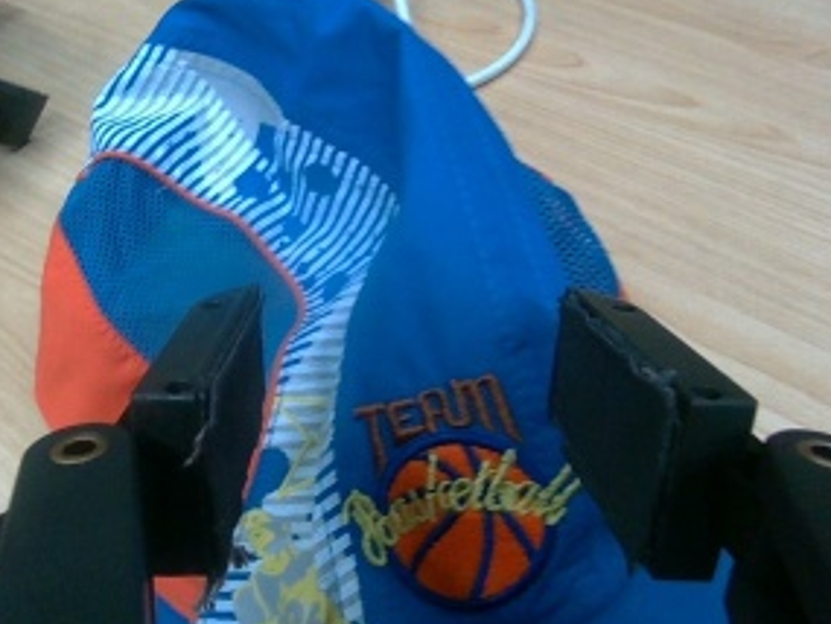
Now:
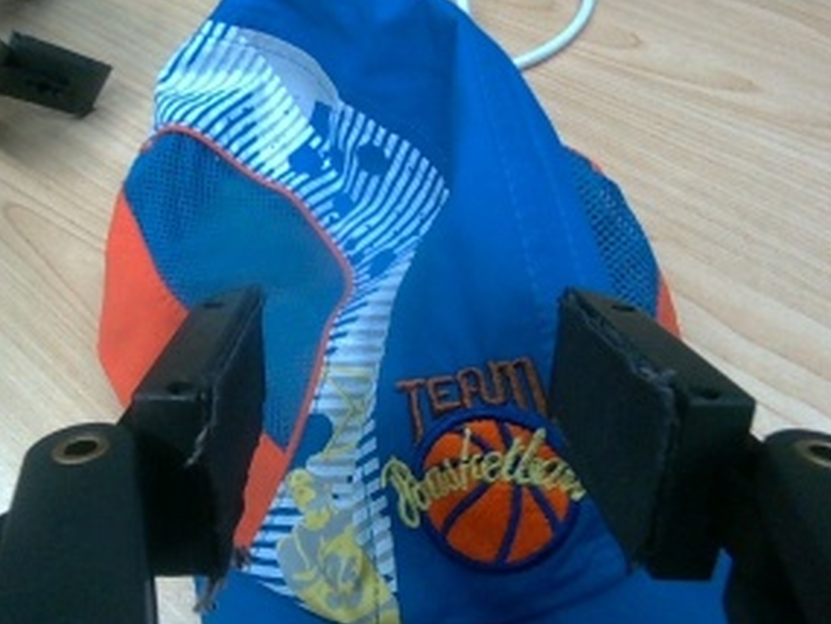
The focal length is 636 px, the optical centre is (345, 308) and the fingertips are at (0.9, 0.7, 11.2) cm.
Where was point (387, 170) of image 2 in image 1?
[337, 189]
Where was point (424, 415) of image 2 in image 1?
[386, 443]
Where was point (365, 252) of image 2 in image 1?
[318, 275]
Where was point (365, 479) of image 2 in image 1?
[326, 516]
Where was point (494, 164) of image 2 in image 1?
[447, 177]
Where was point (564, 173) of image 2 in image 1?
[518, 184]
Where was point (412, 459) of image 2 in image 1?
[375, 491]
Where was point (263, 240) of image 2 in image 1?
[210, 268]
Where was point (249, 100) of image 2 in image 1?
[191, 124]
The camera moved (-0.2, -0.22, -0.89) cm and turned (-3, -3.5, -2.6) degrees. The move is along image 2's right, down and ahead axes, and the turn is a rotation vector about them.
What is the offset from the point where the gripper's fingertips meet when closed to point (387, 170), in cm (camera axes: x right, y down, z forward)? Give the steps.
In image 1: (337, 189)
Lens distortion: small
Corrected for the turn = (337, 189) rotated by (3, 3.5, 2.6) degrees = (382, 155)
Parallax in y = 155 - 170 = -15 px
Pixels from centre = 155 - 308 = -153 px
Depth = (focal length × move down - pixels from centre × move ahead) / parallax = (636 × (-0.22) - (-153) × (-0.89)) / (-15) = (-139.92 - 136.17) / (-15) = -276.09 / (-15) = 18.4 cm
Right of the camera = (x - centre x) × depth / focal length = (387 - 345) × 18.4 / 636 = 1.2 cm
Down from the camera = (y - centre y) × depth / focal length = (170 - 308) × 18.4 / 636 = -4.0 cm
From the fingertips = (right, down, depth) - fingertips = (1.2, -4.0, 18.4) - (0.9, 0.7, 11.2) = (0.3, -4.7, 7.2) cm
Between the fingers? no
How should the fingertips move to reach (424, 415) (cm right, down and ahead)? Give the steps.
In image 1: (386, 443)
Lens distortion: small
Corrected for the turn = (386, 443) rotated by (3, 3.5, 2.6) degrees = (419, 412)
Parallax in x = 419 - 424 = -5 px, too small to triangulate
Depth ≈ 13.5 cm
Right of the camera = (x - centre x) × depth / focal length = (424 - 345) × 13.5 / 636 = 1.7 cm
Down from the camera = (y - centre y) × depth / focal length = (415 - 308) × 13.5 / 636 = 2.3 cm
From the fingertips = (right, down, depth) - fingertips = (1.7, 2.3, 13.5) - (0.9, 0.7, 11.2) = (0.8, 1.6, 2.3) cm
Between the fingers? no
